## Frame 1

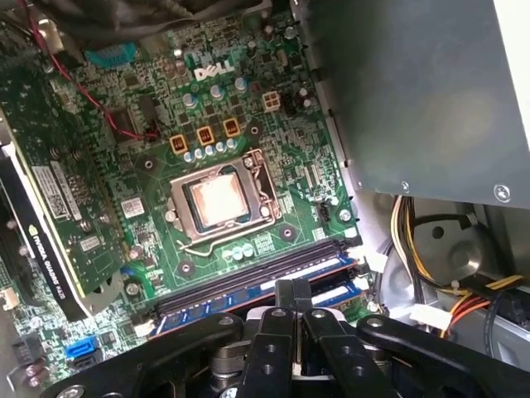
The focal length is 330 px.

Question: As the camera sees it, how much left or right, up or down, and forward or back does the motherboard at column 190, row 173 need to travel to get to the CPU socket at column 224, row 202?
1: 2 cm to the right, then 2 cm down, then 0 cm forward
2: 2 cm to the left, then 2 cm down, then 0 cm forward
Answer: 1: 2 cm to the right, then 2 cm down, then 0 cm forward

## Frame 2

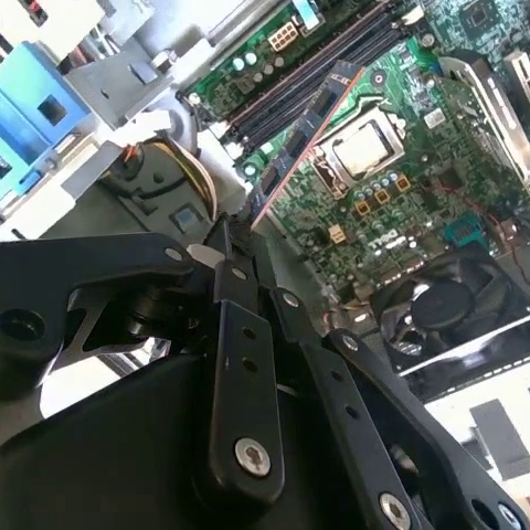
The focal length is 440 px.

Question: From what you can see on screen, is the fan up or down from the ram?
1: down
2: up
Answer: 1: down

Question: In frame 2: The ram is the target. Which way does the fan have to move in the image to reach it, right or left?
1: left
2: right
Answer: 1: left

